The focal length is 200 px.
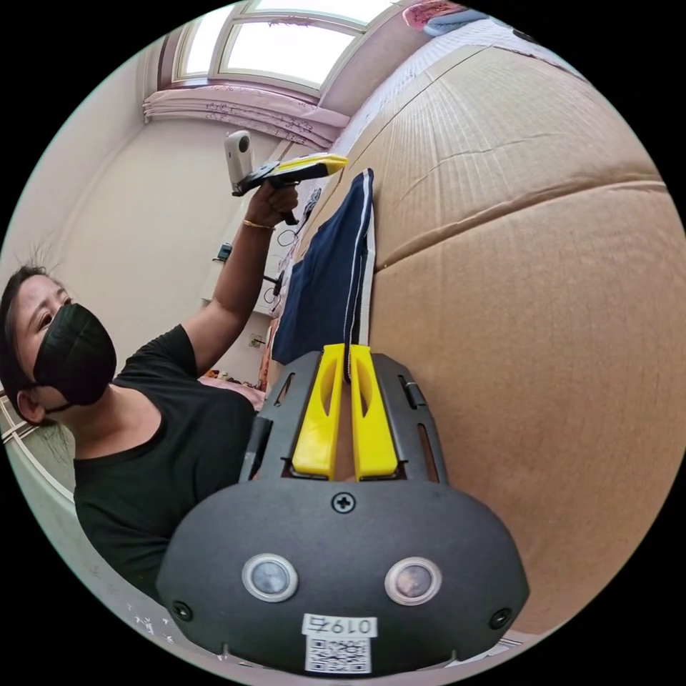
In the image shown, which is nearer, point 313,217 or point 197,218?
point 313,217

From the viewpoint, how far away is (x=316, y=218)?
128.5 cm

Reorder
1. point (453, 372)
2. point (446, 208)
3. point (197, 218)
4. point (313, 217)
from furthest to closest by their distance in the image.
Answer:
point (197, 218), point (313, 217), point (446, 208), point (453, 372)

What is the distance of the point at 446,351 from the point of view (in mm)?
196

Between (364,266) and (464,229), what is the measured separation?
0.678 feet

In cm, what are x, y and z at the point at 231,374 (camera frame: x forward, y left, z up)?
(270.9, 170.7, -34.6)

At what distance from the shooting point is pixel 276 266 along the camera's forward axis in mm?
2539

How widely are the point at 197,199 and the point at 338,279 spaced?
3685mm

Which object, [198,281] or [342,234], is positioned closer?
[342,234]

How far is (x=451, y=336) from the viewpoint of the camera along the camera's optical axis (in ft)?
0.64

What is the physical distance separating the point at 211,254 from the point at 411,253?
10.602 feet

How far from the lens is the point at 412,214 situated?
0.29 meters

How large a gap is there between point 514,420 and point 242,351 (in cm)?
313.1

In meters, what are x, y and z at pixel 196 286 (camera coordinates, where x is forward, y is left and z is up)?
(2.374, 2.164, 0.935)

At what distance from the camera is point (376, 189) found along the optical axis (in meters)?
0.45

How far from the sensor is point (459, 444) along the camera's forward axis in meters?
0.16

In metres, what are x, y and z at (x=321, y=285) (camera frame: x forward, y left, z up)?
(0.583, 0.071, 0.195)

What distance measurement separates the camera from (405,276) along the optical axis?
282 millimetres

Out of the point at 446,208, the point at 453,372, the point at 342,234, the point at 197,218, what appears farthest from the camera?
the point at 197,218

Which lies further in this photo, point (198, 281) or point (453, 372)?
point (198, 281)

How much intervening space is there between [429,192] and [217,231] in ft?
10.99

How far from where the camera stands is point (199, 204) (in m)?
2.19

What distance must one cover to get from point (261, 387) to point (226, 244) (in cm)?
205.8
